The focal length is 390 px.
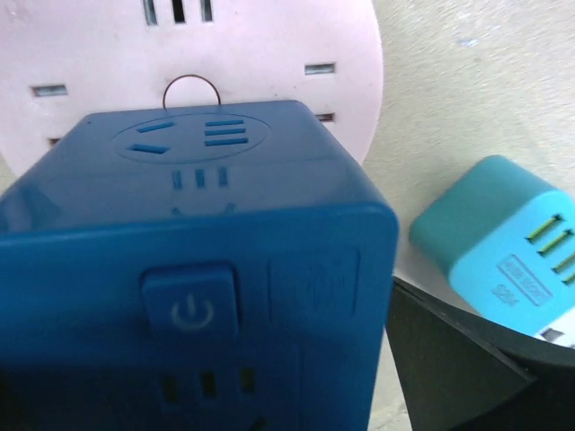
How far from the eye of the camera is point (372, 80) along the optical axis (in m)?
0.105

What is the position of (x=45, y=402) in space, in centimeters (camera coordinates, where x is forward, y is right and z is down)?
(6.2, -4.0, 3.1)

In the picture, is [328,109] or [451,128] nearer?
[328,109]

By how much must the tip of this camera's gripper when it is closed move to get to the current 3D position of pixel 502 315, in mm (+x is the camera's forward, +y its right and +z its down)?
(6, 92, 11)

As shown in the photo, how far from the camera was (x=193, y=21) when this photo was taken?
9.0 centimetres

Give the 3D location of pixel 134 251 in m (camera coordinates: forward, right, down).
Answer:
(0.051, -0.020, 0.005)

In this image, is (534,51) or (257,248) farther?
(534,51)

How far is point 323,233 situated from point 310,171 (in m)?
0.014

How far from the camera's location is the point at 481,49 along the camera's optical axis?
13.4cm

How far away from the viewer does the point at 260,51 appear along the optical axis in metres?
0.096

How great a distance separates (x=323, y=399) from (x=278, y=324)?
2.2cm

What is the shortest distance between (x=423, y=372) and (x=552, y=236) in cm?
7.1

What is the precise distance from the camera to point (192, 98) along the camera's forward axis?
9.8 cm

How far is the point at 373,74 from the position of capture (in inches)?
4.09

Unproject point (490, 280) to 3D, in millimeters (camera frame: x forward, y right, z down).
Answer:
(143, 74, 24)

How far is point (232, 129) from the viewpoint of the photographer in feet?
0.272

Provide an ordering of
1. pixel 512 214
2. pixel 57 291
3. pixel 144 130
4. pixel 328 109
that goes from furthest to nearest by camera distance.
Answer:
pixel 512 214 → pixel 328 109 → pixel 144 130 → pixel 57 291

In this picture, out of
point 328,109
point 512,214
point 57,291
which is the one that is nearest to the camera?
point 57,291

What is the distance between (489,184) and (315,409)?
11.1 centimetres

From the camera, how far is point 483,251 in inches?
5.39

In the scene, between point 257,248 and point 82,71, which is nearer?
point 257,248

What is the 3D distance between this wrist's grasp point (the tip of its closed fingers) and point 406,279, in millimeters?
68

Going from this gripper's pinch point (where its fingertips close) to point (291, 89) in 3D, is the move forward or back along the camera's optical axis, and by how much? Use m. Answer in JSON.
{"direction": "back", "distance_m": 0.046}

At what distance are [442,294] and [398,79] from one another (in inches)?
4.09

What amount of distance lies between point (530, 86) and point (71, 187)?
0.504ft

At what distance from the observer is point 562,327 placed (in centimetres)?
16.4

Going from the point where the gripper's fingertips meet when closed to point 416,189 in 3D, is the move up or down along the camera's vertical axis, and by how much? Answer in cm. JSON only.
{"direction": "up", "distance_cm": 3.9}
